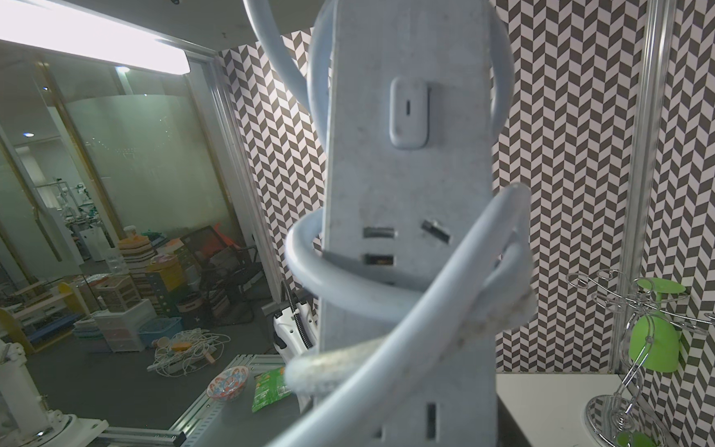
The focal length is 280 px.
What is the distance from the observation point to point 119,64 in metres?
0.587

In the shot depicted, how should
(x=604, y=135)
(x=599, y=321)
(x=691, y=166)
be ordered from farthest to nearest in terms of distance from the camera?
(x=599, y=321), (x=604, y=135), (x=691, y=166)

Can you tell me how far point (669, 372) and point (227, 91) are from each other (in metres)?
1.213

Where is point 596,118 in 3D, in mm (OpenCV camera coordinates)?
(524, -215, 555)

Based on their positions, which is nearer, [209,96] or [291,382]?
[291,382]

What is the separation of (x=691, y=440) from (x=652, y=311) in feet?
0.796

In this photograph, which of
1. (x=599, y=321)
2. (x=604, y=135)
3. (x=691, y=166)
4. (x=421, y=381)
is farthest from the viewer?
(x=599, y=321)

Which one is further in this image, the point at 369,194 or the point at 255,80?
the point at 255,80

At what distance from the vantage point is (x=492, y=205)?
67mm

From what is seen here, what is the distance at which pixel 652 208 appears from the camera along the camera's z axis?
54.0 centimetres

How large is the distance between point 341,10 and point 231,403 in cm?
107.7

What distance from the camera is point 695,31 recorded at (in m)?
0.407

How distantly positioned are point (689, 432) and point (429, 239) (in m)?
0.850

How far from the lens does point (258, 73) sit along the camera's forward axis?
0.735m

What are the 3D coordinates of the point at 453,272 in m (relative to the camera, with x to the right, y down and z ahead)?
(0.022, 0.010, 0.060)

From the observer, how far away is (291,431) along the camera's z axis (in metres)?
0.062

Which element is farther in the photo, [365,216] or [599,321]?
[599,321]

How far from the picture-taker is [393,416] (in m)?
0.060

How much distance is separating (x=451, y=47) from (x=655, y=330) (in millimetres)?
765

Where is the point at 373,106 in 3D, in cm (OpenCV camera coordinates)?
(0.5, -2.9, 7.4)

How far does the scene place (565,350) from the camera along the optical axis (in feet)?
2.392

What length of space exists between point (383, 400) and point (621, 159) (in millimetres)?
791

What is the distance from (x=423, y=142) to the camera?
70 millimetres
